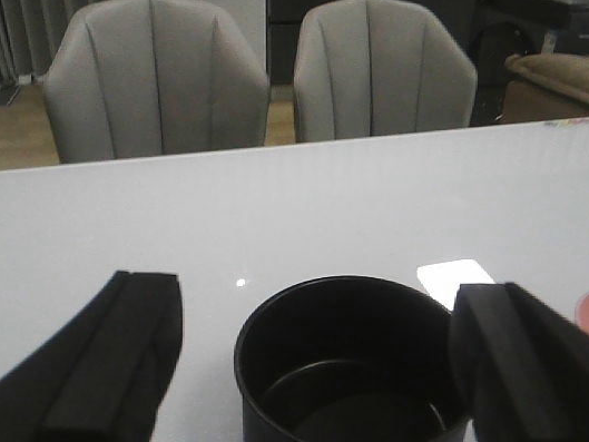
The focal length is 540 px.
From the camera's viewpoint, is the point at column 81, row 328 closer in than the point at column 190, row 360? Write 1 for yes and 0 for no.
1

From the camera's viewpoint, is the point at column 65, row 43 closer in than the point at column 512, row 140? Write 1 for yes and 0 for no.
0

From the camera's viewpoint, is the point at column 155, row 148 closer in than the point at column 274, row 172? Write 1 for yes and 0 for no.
0

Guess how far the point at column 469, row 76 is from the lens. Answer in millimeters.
The depth is 1251 millimeters.

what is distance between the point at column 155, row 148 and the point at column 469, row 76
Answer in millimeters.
approx 752 millimeters

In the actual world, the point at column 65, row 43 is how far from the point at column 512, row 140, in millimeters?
~891 millimeters

